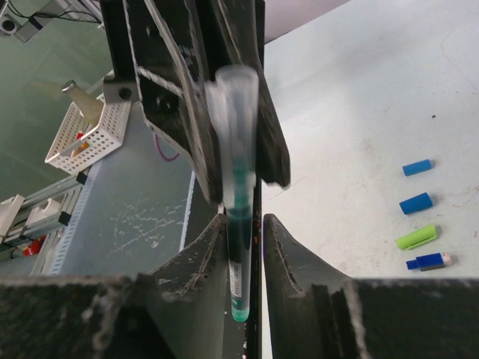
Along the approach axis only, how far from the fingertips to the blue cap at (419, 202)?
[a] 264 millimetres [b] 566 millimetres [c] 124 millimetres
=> c
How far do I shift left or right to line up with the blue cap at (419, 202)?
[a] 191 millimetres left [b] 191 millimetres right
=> b
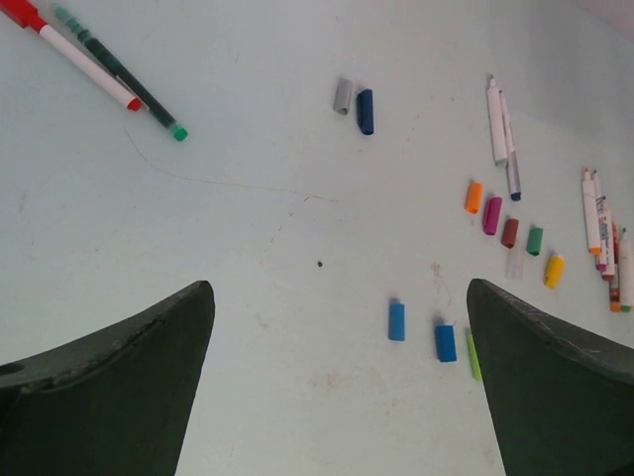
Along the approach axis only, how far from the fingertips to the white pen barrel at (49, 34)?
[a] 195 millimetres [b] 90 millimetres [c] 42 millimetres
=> a
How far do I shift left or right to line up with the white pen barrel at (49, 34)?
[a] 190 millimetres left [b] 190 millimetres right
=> a
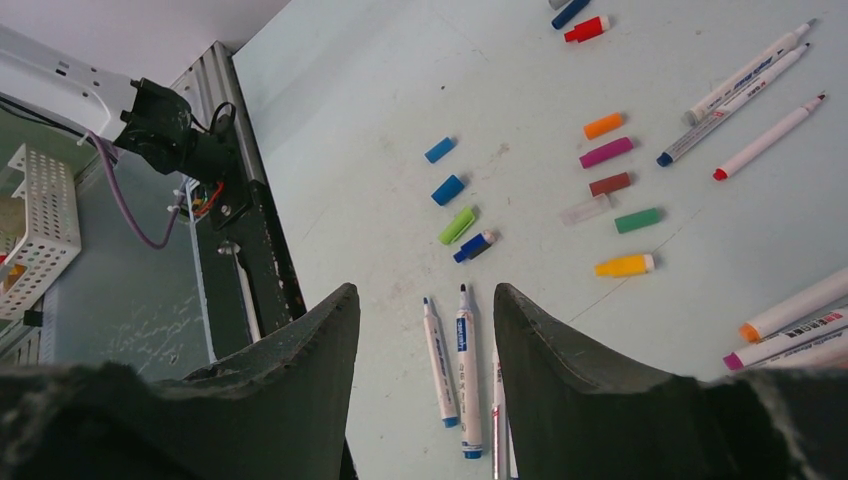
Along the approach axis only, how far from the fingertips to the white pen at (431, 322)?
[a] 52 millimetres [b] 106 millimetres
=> b
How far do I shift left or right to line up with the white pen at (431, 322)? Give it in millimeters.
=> 4 millimetres right
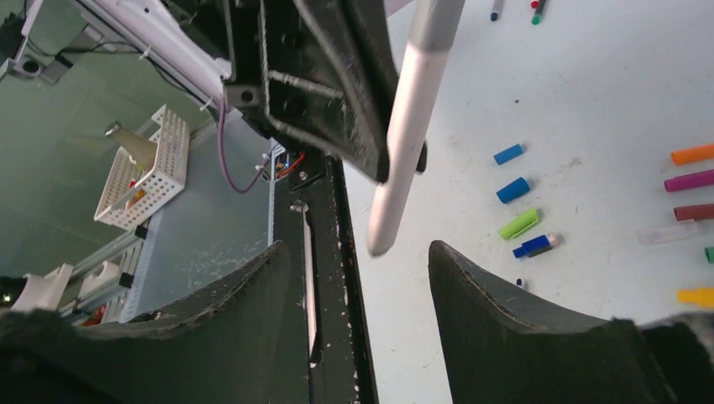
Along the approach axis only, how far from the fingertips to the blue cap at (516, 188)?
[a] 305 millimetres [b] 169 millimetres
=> b
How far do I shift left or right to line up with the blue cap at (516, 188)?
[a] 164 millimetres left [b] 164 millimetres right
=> b
